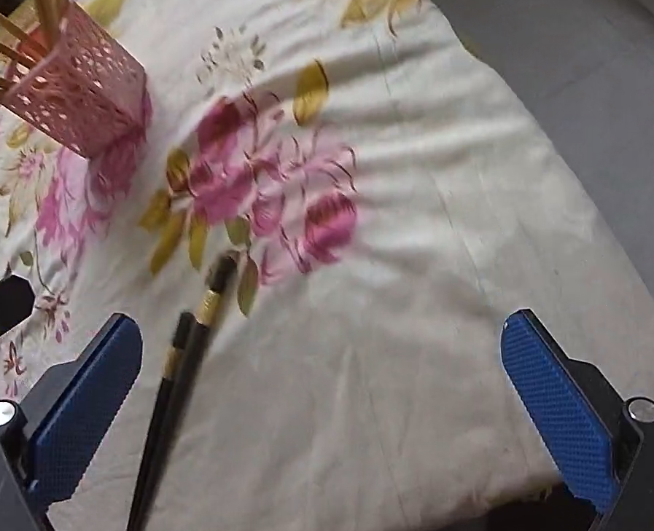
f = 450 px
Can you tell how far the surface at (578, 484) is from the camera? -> about 2.8 inches
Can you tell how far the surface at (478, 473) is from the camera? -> about 7.1 inches
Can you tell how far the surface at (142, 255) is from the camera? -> about 11.2 inches
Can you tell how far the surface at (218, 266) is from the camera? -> about 10.1 inches
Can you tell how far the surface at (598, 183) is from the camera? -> about 19.0 inches
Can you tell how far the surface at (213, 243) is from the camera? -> about 10.5 inches
